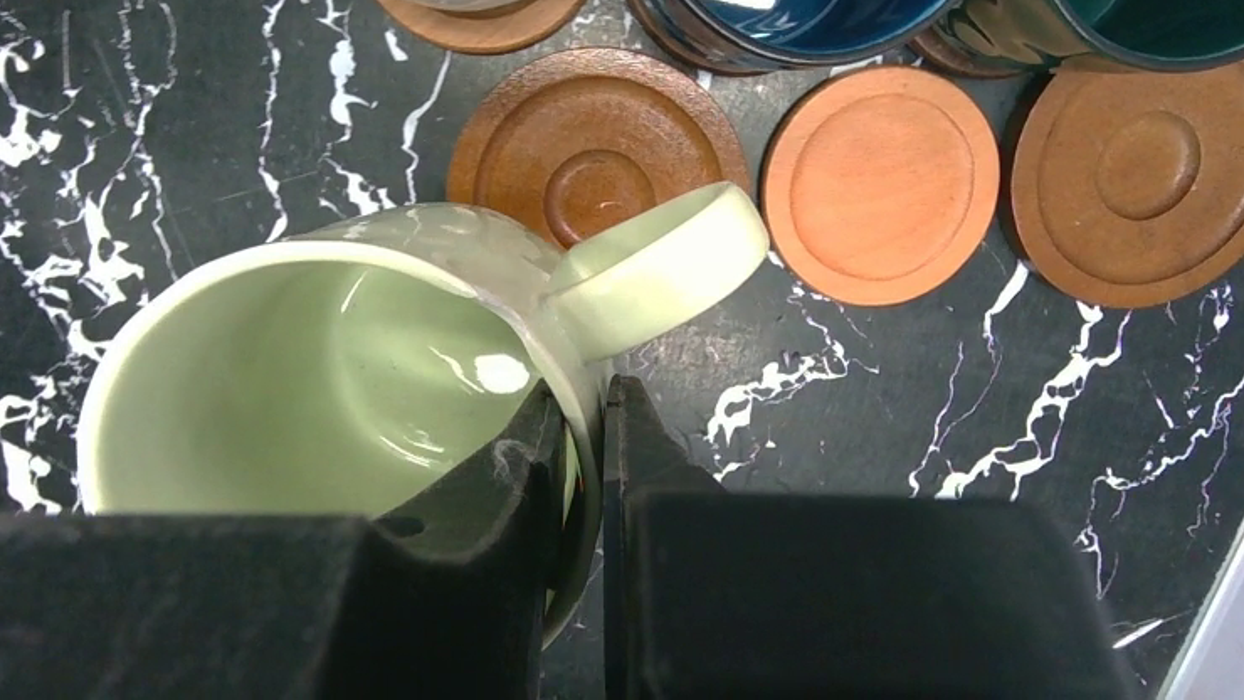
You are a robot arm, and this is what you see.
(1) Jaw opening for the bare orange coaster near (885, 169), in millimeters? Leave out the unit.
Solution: 89
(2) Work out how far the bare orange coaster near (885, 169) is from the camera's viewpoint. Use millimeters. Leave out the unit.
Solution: 270
